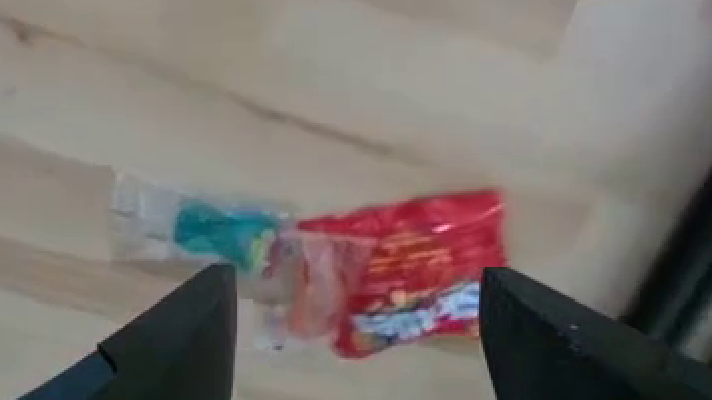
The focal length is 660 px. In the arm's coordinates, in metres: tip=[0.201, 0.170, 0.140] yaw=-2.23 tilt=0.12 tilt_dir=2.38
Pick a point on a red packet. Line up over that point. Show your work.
Red packet: pixel (435, 234)
Spot straight below the gripper: (347, 57)
Error right in the picture ≈ 0.037 m
Error up in the picture ≈ -0.069 m
Picture right, in the arm's axes = (cos(yaw), sin(yaw)) = (cos(-2.23), sin(-2.23)) = (-0.612, -0.790)
Picture up, in the arm's axes = (-sin(yaw), cos(yaw)) = (0.790, -0.612)
Move = error right · picture right + error up · picture up = 0.037 · (-0.612, -0.790) + (-0.069) · (0.790, -0.612) = (-0.077, 0.013) m
Target = tip + move = (0.201, 0.170) + (-0.077, 0.013) = (0.124, 0.183) m
Distance to move = √((-0.077)² + 0.013²) = 0.078 m
Lined up already (within 0.02 m)? 0.078 ≥ 0.02, so no
